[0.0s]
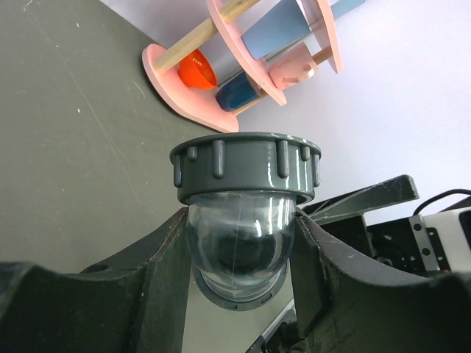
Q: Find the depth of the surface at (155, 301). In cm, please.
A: ~8.5 centimetres
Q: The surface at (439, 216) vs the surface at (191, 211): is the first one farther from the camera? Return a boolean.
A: True
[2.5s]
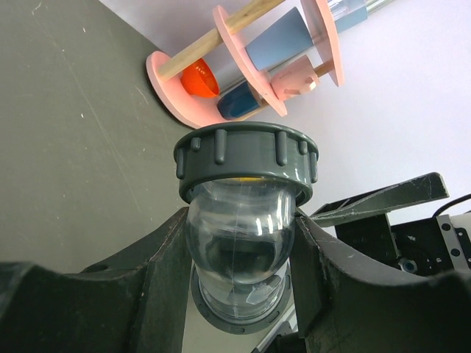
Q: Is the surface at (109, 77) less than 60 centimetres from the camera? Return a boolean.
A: True
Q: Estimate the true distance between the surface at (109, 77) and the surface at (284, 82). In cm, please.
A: ~42.1 centimetres
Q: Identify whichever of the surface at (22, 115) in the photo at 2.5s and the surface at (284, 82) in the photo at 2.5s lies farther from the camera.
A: The surface at (284, 82) in the photo at 2.5s
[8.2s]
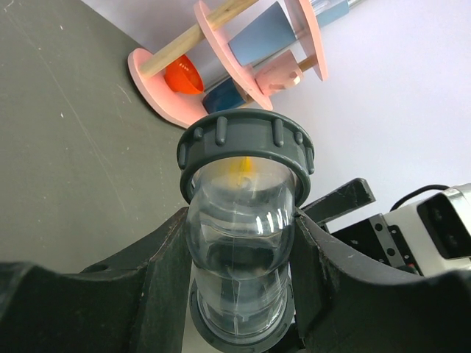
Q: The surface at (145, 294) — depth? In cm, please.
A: ~7.8 centimetres
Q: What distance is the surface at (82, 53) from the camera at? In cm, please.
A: ~47.7 centimetres
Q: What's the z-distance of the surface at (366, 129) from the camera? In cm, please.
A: ~81.8 centimetres
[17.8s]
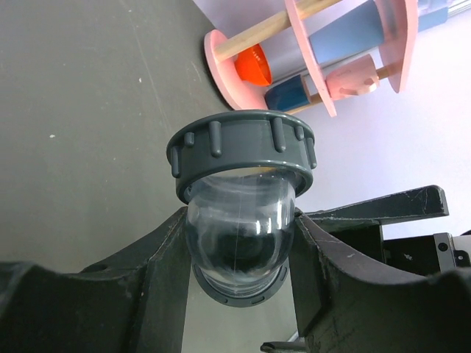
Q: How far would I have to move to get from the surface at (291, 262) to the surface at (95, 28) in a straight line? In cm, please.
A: ~33.4 centimetres
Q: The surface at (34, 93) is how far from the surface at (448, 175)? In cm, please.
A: ~85.1 centimetres
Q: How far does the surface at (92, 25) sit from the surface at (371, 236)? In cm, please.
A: ~35.5 centimetres
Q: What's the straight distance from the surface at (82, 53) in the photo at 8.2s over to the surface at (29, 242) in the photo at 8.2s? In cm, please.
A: ~34.6 centimetres
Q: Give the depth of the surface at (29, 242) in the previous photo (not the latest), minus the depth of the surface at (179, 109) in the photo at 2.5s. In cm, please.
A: -33.5 centimetres
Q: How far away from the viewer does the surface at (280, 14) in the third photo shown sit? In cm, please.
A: ~56.6 centimetres
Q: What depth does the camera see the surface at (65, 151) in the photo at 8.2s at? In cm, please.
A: ~35.5 centimetres
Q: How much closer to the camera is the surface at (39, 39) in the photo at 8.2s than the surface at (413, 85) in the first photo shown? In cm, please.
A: 36.8 centimetres
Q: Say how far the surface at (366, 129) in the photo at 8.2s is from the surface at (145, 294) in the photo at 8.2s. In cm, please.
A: ~85.3 centimetres
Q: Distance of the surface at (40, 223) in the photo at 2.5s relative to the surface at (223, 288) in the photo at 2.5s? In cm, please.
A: ~24.0 centimetres
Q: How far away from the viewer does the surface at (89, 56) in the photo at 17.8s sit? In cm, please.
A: ~29.9 centimetres
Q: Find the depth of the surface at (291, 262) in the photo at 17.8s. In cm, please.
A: ~13.8 centimetres
